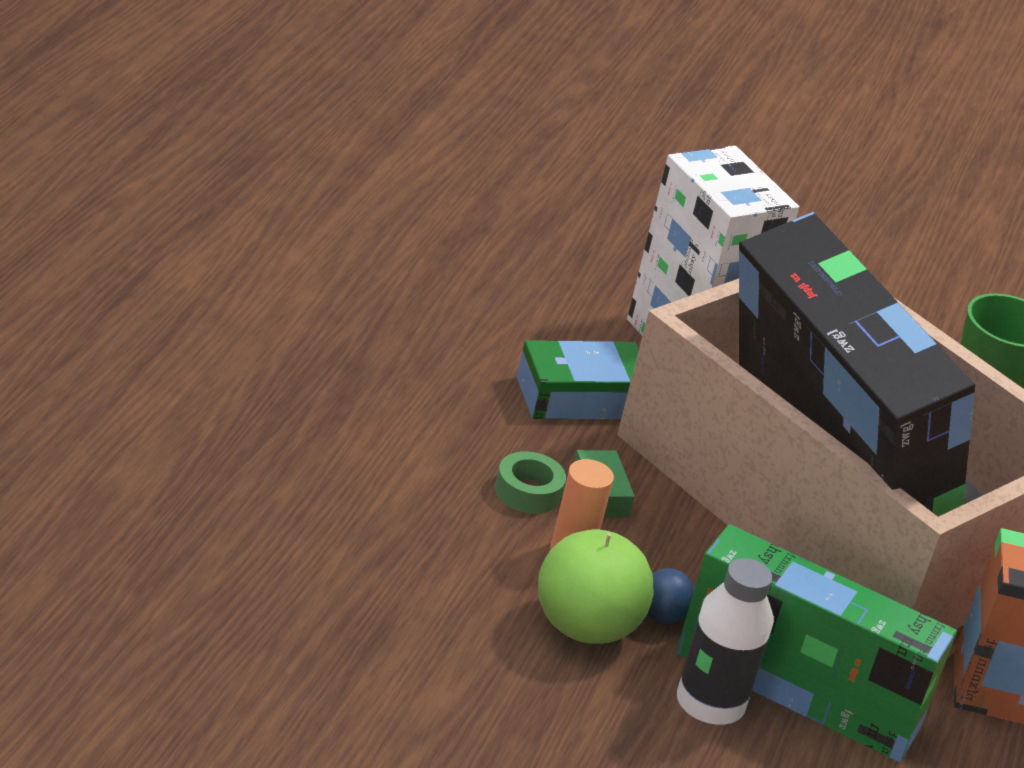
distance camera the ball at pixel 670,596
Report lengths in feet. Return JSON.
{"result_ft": 5.7}
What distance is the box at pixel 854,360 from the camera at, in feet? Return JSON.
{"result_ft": 5.7}
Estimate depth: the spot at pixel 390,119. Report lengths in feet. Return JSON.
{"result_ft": 7.5}
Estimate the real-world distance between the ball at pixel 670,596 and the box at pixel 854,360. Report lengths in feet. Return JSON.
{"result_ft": 0.7}
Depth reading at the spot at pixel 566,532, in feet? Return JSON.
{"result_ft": 5.8}
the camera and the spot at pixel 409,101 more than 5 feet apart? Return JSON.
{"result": true}
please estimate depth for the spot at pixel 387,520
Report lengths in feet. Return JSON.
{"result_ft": 5.9}
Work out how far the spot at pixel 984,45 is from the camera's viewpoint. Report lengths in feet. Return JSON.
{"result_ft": 8.6}
